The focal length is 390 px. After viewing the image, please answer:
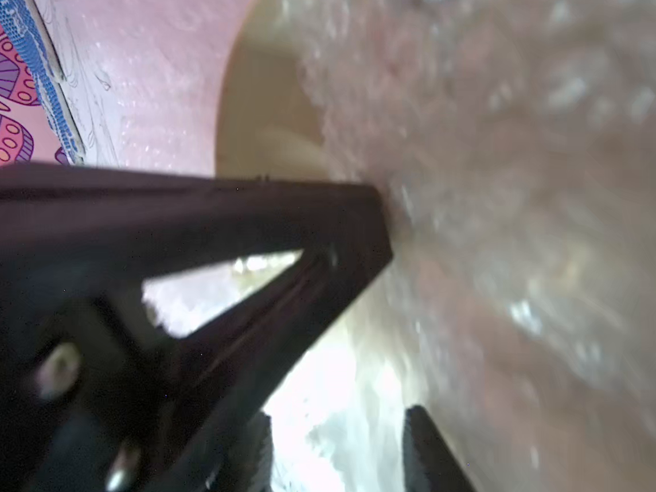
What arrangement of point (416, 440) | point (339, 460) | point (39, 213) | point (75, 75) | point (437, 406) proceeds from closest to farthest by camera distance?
1. point (39, 213)
2. point (416, 440)
3. point (437, 406)
4. point (339, 460)
5. point (75, 75)

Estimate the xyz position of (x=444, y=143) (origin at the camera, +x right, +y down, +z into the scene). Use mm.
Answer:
(23, -19, 74)

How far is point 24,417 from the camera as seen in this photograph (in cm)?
5.9

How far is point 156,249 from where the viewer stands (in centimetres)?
6.1

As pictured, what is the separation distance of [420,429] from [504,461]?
0.025 meters

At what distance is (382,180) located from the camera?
0.295 ft

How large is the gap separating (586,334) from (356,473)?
125mm

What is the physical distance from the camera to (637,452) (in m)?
0.068

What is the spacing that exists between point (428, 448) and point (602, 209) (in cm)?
5.4

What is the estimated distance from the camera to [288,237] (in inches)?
2.89

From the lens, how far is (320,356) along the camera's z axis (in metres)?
0.149

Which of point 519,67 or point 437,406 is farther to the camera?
point 437,406

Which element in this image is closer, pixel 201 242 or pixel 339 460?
pixel 201 242

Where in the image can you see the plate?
[268, 101]

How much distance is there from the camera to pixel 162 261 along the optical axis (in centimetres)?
6.2

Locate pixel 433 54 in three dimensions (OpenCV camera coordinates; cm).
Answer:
(1.9, -3.3, 6.8)

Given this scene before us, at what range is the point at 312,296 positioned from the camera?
8.0 cm
